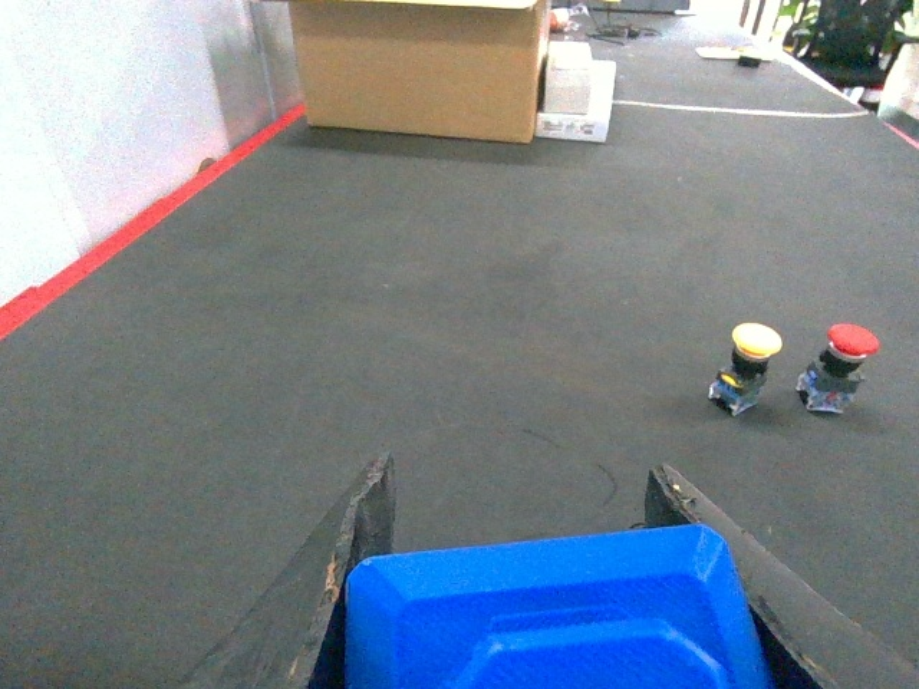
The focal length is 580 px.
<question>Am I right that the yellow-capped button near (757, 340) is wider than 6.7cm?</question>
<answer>No</answer>
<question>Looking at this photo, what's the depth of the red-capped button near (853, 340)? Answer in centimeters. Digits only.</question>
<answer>48.7</answer>
